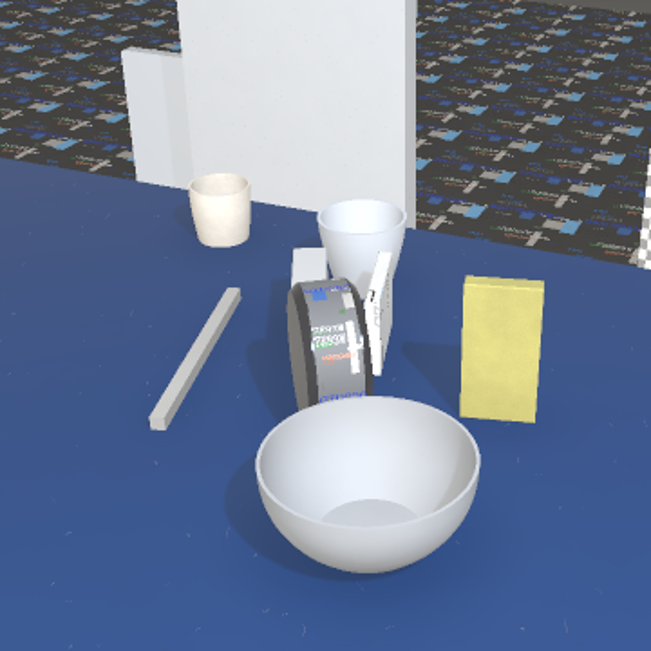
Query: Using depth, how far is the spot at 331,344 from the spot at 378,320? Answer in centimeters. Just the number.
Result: 9
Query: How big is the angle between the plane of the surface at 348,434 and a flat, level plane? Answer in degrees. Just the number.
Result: 69
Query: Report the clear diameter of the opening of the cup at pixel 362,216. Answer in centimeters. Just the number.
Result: 6
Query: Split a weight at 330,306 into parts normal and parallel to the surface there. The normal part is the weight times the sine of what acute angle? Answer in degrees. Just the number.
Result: 70
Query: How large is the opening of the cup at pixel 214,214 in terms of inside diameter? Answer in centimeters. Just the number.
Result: 4
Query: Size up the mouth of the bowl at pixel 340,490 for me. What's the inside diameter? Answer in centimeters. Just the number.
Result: 10
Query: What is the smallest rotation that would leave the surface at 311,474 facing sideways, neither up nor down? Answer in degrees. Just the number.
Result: 36
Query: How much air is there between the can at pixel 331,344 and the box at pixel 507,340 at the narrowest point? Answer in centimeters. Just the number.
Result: 6
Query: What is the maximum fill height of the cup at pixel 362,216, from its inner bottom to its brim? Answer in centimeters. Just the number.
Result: 5
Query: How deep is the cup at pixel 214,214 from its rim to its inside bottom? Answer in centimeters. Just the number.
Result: 4
